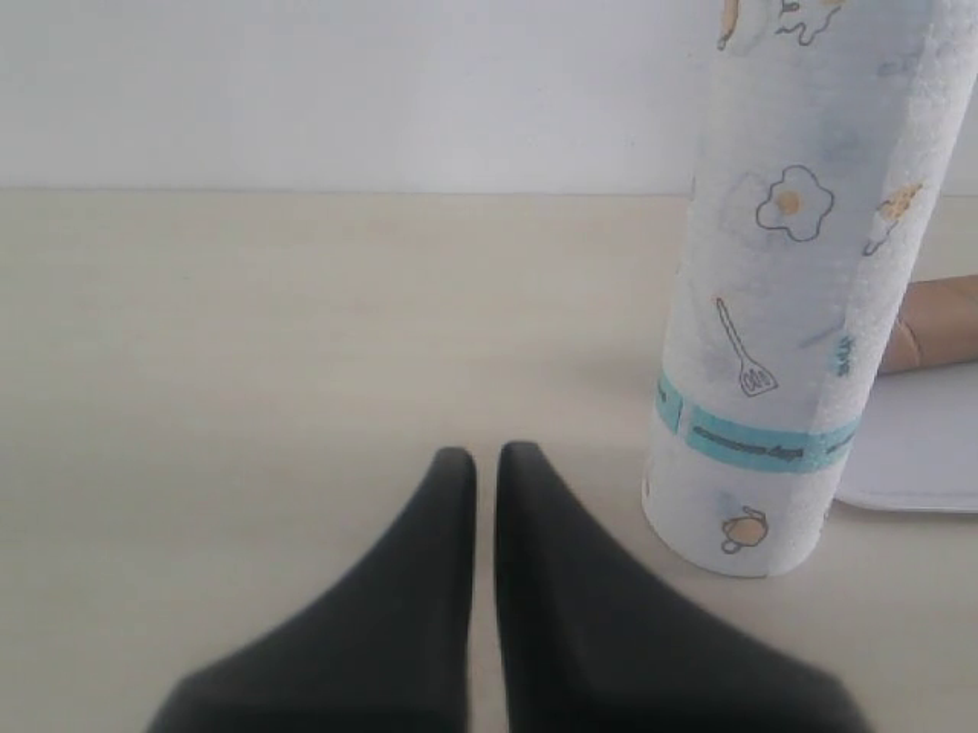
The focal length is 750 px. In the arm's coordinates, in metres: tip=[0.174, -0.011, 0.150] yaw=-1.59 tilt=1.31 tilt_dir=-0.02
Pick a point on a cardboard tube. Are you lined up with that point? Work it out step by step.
Cardboard tube: pixel (935, 329)
Spot straight below the gripper: below the picture
Error right in the picture ~ 0.259 m
Error up in the picture ~ 0.276 m
Picture right, in the arm's axes = (cos(yaw), sin(yaw)) = (cos(-1.59), sin(-1.59)) = (-0.019, -1.000)
Picture up, in the arm's axes = (-sin(yaw), cos(yaw)) = (1.000, -0.019)
Move = error right * picture right + error up * picture up = 0.259 * (-0.019, -1.000) + 0.276 * (1.000, -0.019) = (0.271, -0.264) m
Target = tip + move = (0.174, -0.011) + (0.271, -0.264) = (0.445, -0.275) m
Length of the move = sqrt(0.271**2 + (-0.264)**2) = 0.378 m
Lined up (within 0.02 m)? 0.378 >= 0.02, so no
